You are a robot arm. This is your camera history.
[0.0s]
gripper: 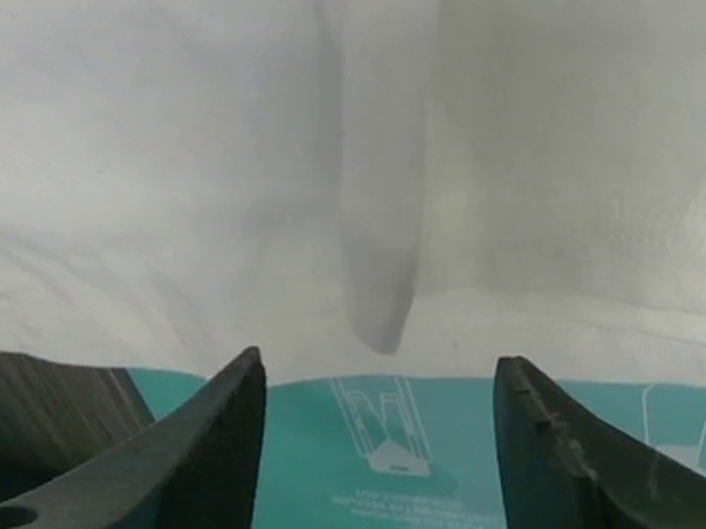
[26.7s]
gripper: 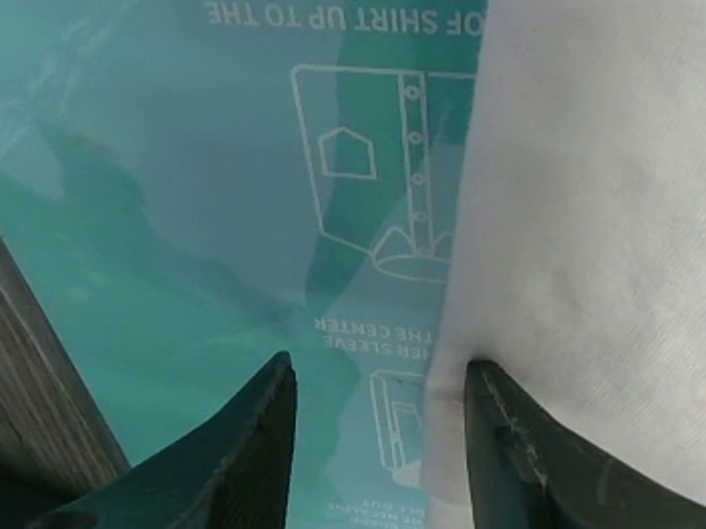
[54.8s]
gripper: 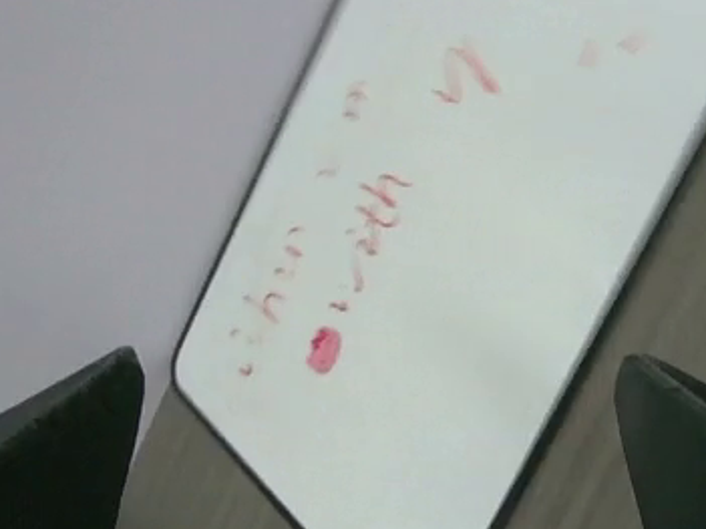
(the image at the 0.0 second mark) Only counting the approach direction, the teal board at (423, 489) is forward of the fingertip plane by 0.019 m.
